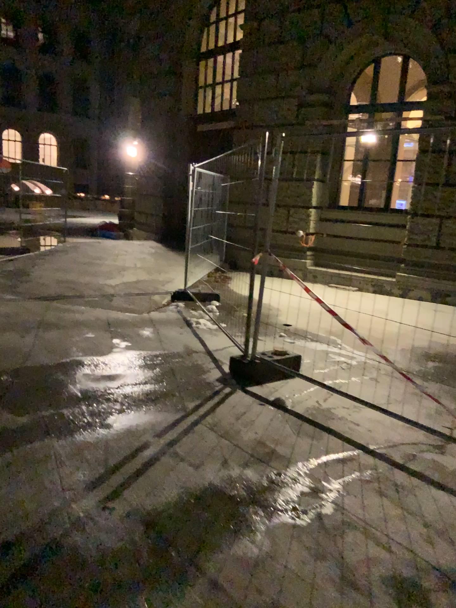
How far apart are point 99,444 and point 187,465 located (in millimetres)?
526

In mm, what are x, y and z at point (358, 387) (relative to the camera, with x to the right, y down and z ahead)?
(1077, 736, 4141)

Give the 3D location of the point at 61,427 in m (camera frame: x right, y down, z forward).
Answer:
(-0.98, 0.77, 3.00)

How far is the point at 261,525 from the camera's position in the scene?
2.24m

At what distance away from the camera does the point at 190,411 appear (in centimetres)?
343

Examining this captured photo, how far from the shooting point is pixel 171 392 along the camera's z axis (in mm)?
3740

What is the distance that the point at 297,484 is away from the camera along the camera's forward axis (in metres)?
2.60

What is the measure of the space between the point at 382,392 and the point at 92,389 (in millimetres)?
2281

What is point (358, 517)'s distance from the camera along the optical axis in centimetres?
235

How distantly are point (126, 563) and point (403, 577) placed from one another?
1.09 m

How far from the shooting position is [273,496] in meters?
2.47

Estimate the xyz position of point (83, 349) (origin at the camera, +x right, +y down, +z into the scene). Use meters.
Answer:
(-1.29, 0.46, 4.53)

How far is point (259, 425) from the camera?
3299 millimetres

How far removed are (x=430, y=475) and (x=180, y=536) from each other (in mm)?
1504

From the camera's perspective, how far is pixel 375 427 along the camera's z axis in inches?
134

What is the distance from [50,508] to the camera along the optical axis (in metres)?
2.22

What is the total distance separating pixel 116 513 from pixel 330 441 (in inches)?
57.0
